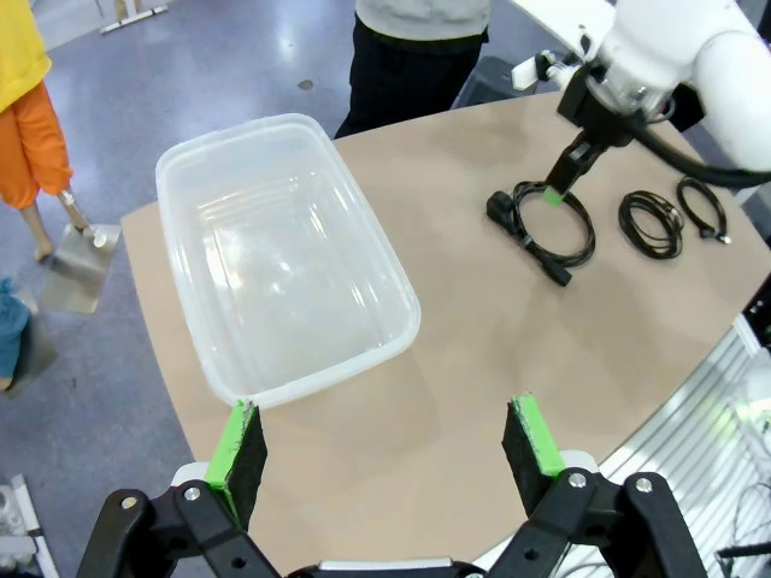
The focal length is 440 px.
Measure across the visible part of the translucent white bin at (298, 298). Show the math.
Real span ~ 21.3 cm
Opposite edges: (178, 293), (376, 219)
Span in pixels = sqrt((376 - 178)**2 + (293 - 219)**2) = 211 px
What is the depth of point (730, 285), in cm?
66.8
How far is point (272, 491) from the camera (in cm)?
42.1
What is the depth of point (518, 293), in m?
0.577
